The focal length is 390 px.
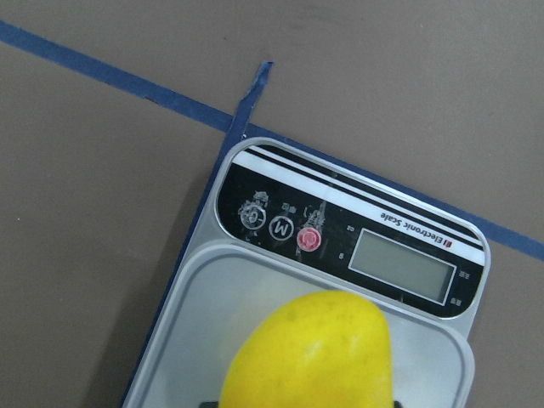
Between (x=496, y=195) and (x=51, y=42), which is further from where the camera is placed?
(x=496, y=195)

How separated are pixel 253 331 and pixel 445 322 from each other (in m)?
0.10

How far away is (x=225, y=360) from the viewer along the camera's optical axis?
17.7 cm

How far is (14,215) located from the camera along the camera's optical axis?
0.19m

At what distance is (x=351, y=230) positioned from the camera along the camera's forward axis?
0.19 meters

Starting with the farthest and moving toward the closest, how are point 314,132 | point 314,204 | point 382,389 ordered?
point 314,132, point 314,204, point 382,389

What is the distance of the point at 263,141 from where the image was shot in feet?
0.62

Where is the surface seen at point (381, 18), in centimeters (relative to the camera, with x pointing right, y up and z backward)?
(6.1, 10.4, -22.0)

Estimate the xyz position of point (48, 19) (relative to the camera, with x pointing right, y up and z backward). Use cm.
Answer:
(-11.2, 9.3, -19.6)

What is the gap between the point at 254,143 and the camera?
18.7cm

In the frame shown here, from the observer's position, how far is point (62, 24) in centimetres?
19.7

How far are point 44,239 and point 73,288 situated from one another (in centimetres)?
2.8

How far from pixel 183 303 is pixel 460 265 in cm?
13.7

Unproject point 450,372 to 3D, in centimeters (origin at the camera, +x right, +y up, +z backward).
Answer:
(8.9, -8.3, -19.6)

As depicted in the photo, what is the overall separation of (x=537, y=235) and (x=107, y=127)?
24.5cm

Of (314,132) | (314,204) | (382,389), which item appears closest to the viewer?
(382,389)

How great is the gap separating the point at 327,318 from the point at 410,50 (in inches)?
6.22

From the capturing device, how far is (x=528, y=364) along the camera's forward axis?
0.738ft

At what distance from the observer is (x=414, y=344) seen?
0.634ft

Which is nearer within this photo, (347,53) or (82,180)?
(82,180)

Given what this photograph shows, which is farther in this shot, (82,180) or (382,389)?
(82,180)

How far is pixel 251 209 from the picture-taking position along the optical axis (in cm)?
18.4

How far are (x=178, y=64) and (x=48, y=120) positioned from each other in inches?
2.74
